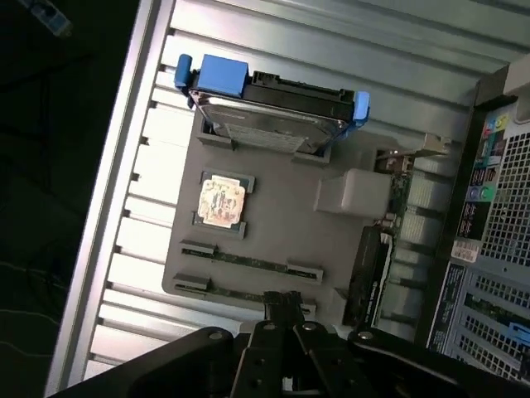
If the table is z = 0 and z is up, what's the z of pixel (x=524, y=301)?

10.6 centimetres

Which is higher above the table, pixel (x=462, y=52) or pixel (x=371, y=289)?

pixel (x=371, y=289)

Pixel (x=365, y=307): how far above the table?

8.1 centimetres

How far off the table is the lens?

35.0 centimetres

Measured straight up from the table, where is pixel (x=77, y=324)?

0.0 centimetres

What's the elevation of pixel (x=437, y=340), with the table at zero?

2.1 centimetres

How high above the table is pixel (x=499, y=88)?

5.1 centimetres

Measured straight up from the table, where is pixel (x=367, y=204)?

14.5 centimetres

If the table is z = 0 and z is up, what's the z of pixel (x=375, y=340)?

25.2 centimetres

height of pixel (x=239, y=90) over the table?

16.1 centimetres

